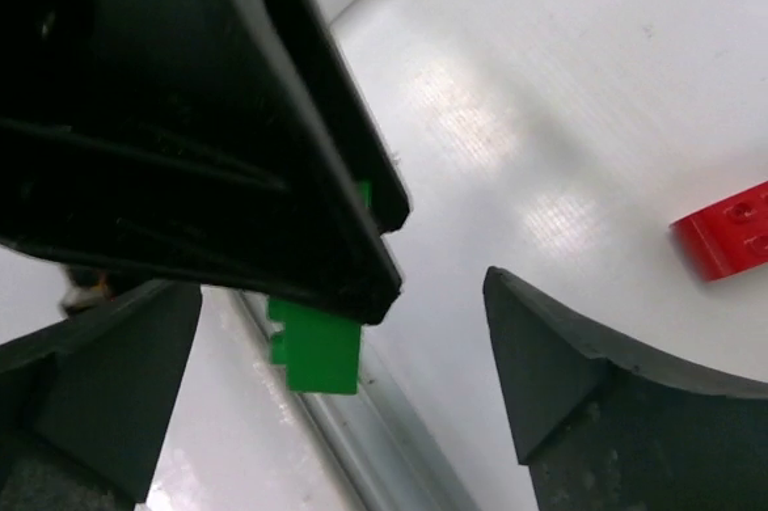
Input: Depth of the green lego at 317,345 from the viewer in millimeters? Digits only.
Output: 125
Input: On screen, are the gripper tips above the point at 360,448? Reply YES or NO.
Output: YES
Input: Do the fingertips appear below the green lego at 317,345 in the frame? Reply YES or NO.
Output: NO
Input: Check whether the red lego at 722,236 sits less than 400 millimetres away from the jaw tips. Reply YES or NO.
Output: YES
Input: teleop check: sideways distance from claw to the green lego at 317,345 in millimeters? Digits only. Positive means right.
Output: -4
